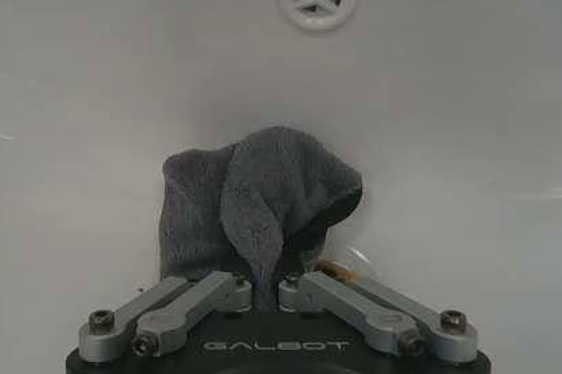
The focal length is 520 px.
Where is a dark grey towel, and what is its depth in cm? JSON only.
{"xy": [252, 205], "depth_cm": 18.7}
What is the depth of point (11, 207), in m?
0.254
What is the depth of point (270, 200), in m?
0.193
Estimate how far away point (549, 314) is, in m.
0.205
